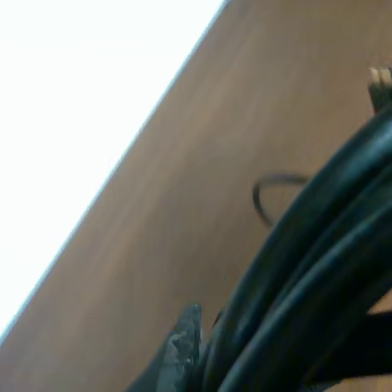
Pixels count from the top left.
How far does the camera sit from the spot at (186, 25)? 60.5cm
Tell me the distance from the viewpoint to the spot at (332, 69). 40.6cm
does the camera sit more than 100cm from the spot at (25, 180)
(yes/no) No
Please tell me the depth of the spot at (114, 198) as seen from the camera. 55.5cm
Would the spot at (285, 185) be farther from the viewpoint than the spot at (290, 250)? (yes/no) Yes
Need depth of the spot at (275, 116) from the camera. 42.8cm
Tell me how far it is between the spot at (114, 198) and the spot at (186, 25). 31.8cm
